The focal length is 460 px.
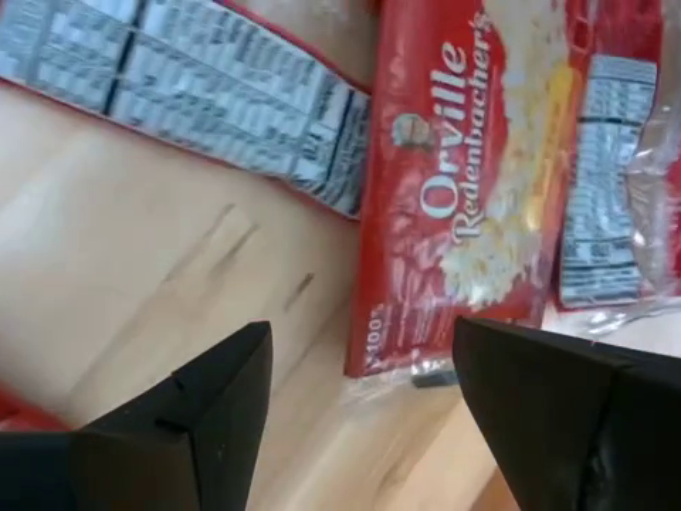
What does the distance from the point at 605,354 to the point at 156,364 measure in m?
0.121

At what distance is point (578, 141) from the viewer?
19.9 centimetres

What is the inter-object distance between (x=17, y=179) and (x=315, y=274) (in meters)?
0.096

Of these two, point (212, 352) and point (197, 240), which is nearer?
point (212, 352)

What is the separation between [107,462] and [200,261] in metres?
0.106

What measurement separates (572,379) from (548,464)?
0.014 m

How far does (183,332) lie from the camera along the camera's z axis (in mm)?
144

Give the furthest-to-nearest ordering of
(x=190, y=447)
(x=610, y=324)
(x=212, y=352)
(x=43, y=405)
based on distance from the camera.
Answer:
(x=610, y=324) > (x=43, y=405) > (x=212, y=352) > (x=190, y=447)

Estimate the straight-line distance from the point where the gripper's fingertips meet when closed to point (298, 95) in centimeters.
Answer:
6.9

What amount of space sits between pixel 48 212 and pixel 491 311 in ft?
0.505

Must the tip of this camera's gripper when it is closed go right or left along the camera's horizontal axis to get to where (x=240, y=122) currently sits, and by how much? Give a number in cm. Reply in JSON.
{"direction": "left", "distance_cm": 3.2}

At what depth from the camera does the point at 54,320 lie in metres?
0.123

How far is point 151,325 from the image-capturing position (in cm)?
13.8

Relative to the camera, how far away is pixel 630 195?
21.8 centimetres

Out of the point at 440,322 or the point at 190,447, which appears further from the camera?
the point at 440,322

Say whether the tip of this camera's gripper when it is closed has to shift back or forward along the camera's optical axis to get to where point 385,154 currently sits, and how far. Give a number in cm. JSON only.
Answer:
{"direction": "forward", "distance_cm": 3.2}

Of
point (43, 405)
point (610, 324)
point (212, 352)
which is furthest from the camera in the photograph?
point (610, 324)

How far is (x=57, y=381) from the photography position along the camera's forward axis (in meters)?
0.124

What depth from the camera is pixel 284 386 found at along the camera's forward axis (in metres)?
0.164

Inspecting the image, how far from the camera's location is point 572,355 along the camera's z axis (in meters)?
0.069

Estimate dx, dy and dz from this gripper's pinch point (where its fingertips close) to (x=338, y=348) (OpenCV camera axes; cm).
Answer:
(-0.6, 1.5, 6.6)

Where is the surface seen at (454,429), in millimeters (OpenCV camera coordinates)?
(53, 81, 214)

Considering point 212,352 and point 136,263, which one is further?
point 136,263

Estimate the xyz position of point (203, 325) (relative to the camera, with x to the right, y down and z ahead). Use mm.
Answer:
(-45, 23, 148)

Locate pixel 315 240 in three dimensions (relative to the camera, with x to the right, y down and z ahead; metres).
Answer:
(-0.009, -0.005, 0.168)

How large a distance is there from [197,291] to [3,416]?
0.198ft

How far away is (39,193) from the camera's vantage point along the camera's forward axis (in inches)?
4.65
